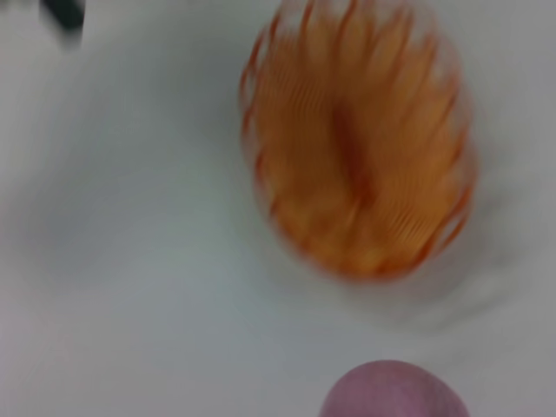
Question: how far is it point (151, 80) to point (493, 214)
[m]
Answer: 0.282 m

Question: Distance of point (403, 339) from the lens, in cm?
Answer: 34.0 cm

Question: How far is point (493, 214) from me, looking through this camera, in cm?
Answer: 36.0 cm

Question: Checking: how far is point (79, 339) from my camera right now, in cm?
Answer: 36.4 cm

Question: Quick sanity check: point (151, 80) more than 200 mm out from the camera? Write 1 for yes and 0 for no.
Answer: 1

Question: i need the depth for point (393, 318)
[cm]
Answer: 34.5 cm

